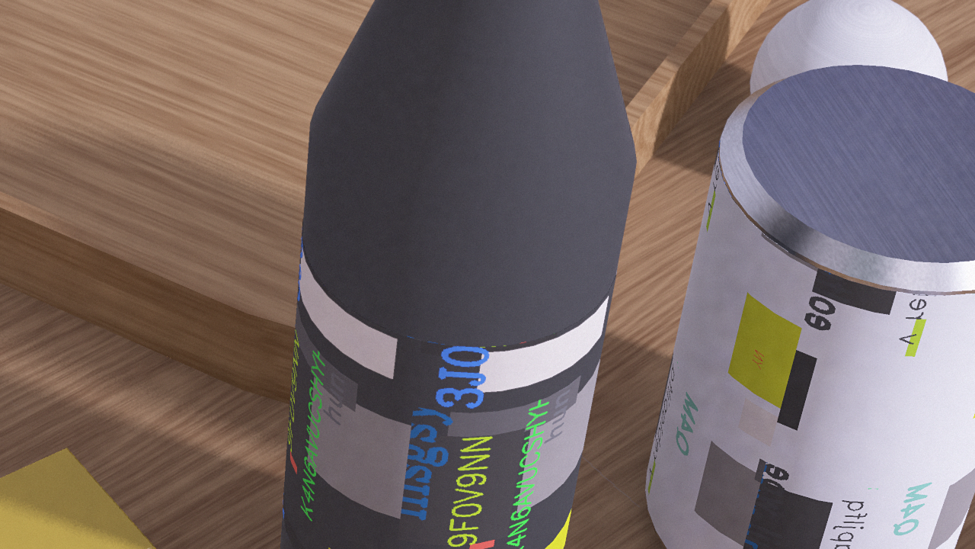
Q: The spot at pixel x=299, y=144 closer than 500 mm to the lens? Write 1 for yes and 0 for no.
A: 0
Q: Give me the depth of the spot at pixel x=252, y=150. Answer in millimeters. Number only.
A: 622
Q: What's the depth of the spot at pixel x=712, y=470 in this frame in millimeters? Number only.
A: 497
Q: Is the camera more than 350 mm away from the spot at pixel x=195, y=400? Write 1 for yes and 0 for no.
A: 1
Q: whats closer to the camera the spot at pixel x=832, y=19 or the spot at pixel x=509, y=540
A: spot at pixel x=509, y=540
